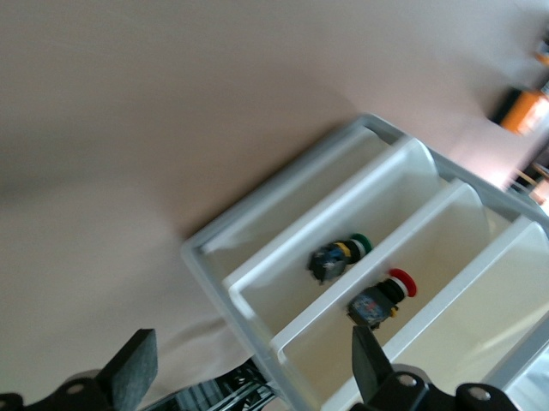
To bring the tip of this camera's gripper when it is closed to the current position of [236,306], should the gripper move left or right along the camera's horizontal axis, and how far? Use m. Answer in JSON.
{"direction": "left", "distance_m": 0.029}

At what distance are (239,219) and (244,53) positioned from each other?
16.8 centimetres

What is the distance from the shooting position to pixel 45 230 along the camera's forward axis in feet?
0.839

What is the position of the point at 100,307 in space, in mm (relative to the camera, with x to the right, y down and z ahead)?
(-186, 104, 349)

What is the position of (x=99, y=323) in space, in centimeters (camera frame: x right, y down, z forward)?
(-19.5, 12.6, 36.3)

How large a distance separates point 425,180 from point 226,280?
0.236m

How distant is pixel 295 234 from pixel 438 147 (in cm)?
48.7

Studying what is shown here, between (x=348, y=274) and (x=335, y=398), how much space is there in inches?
4.03

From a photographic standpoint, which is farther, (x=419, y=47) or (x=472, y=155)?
(x=472, y=155)

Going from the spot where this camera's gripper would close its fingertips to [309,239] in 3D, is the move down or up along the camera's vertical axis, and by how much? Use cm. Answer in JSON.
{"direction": "up", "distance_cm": 3.2}

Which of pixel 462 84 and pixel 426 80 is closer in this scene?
pixel 426 80

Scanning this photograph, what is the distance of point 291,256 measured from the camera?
33.9 centimetres

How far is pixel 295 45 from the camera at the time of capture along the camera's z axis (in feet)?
0.956

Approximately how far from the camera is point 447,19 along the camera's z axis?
40.5 cm

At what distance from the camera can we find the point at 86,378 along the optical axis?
0.108 metres

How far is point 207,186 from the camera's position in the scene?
0.333m

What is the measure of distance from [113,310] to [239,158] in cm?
21.8

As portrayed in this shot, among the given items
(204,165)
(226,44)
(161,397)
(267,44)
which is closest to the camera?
(226,44)

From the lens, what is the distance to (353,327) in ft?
0.480

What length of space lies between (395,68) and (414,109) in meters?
0.115

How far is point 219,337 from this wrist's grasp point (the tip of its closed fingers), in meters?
0.460

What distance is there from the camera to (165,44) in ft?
0.735

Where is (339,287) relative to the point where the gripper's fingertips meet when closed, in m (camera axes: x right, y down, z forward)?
(0.066, 0.008, 0.134)

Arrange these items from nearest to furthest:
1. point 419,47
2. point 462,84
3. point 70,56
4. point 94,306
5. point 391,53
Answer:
point 70,56 → point 94,306 → point 391,53 → point 419,47 → point 462,84

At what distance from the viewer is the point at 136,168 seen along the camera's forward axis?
0.890 ft

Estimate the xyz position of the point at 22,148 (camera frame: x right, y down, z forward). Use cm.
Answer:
(-16.3, -3.9, 21.1)
